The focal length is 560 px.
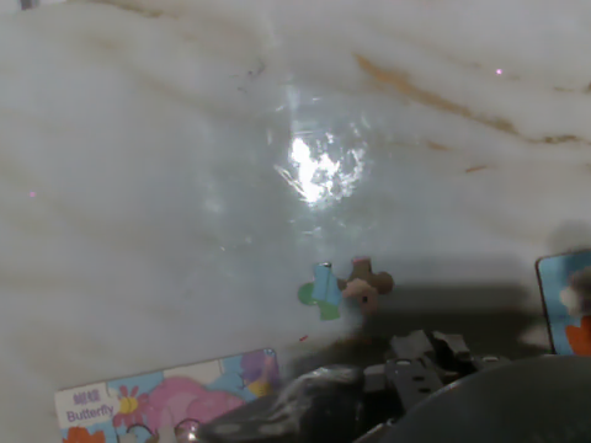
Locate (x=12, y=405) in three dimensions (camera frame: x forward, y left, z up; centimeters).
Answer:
(31.3, 15.3, -10.0)

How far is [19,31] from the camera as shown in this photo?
0.316 meters

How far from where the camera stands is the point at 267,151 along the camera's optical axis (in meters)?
0.305

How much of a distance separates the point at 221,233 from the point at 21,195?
11.0cm

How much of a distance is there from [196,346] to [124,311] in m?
0.043

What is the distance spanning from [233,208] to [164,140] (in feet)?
0.172

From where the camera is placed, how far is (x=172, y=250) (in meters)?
0.308

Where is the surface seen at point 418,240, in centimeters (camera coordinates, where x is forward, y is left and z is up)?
(29.8, -6.6, -1.0)

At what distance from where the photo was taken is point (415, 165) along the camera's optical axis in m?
0.299

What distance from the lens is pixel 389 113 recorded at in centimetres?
30.1

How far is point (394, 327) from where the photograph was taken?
0.980ft

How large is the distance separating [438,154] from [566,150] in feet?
0.225

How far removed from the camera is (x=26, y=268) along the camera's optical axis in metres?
0.314

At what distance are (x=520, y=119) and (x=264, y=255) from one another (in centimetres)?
15.7

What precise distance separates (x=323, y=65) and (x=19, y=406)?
24.8 centimetres

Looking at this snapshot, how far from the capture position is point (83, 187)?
1.025ft

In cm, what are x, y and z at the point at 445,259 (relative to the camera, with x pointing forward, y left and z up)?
(29.7, -8.1, -2.0)

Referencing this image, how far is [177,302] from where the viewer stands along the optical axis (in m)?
0.308
